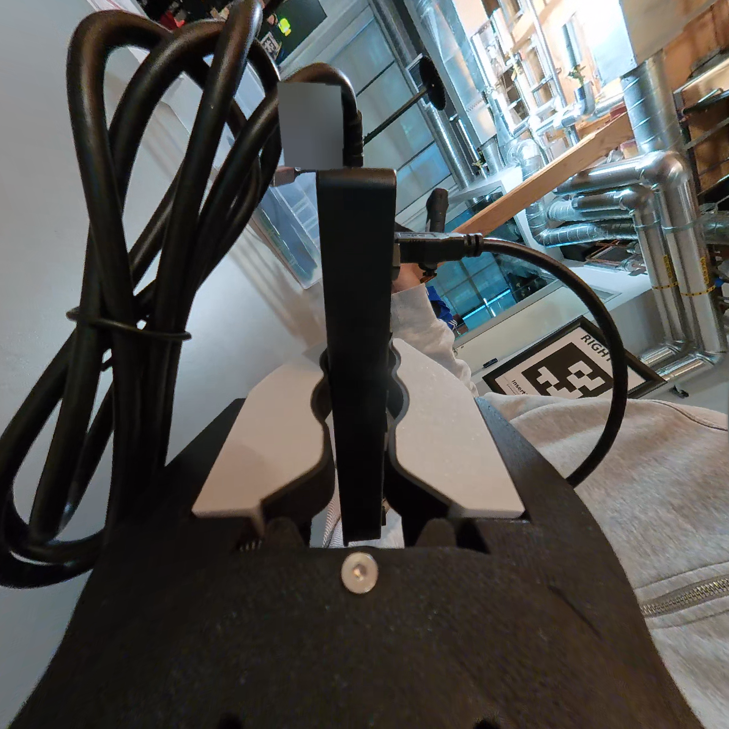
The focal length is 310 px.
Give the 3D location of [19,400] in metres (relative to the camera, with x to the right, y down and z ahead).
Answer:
(-0.115, 0.012, 0.102)

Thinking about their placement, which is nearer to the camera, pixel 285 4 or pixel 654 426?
pixel 654 426

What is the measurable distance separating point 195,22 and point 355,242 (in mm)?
57

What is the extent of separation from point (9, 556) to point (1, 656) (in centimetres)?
3.1

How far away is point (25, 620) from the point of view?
7.9cm

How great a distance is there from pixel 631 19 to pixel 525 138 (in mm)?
2202

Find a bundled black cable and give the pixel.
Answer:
(118,276)

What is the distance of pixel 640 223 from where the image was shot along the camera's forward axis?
2.24 meters

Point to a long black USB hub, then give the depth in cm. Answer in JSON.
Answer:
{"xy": [355, 276], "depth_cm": 8.9}

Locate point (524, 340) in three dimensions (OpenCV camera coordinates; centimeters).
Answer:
(179.8, -26.7, 343.6)

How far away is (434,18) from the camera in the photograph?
3.92m

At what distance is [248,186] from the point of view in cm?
8.3

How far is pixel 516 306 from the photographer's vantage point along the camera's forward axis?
3887mm

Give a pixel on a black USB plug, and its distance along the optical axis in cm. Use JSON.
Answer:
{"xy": [434, 246], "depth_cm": 20.0}

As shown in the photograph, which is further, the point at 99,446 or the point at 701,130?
the point at 701,130

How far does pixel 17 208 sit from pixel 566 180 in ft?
11.77

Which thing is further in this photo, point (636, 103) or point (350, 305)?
point (636, 103)

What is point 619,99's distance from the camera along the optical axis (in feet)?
7.37

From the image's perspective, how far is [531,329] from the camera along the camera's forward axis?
347.4 cm

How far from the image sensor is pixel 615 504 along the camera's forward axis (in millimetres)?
256
